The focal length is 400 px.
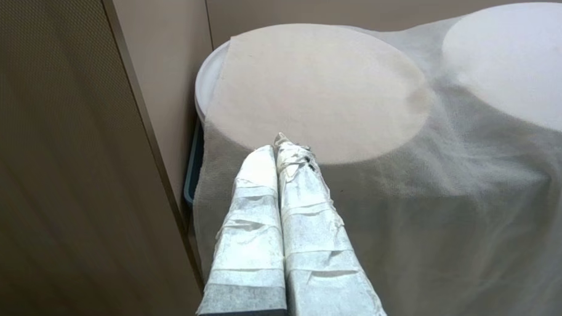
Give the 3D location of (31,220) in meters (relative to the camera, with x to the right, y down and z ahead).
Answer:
(-0.227, 0.056, 0.334)

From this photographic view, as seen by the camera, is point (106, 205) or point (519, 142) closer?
point (106, 205)

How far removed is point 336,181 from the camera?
34.6 centimetres

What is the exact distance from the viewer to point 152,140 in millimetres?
283

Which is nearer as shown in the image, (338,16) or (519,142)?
(519,142)

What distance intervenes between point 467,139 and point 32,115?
0.370 m

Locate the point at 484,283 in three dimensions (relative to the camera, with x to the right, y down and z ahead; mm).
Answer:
(218, 135, 438)

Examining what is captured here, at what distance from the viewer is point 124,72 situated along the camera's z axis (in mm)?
239

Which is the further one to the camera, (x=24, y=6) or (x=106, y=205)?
(x=106, y=205)

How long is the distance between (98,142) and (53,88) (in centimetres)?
4.9

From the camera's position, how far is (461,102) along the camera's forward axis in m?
0.404

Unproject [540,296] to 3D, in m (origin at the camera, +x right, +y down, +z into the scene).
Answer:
(0.284, 0.153, 0.452)

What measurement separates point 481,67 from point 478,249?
18.4cm

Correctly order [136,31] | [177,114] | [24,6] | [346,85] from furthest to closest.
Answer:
1. [346,85]
2. [177,114]
3. [136,31]
4. [24,6]

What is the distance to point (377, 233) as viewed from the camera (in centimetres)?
37.7

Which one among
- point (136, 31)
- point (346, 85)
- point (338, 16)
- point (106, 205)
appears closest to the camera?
point (136, 31)

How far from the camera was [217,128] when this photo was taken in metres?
0.364

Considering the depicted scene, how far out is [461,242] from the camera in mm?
394

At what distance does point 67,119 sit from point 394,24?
20.08 inches

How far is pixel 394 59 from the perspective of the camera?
0.453 metres

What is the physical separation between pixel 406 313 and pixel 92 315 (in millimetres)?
388

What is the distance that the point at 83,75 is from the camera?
0.781 ft

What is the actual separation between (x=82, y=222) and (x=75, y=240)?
0.105 ft
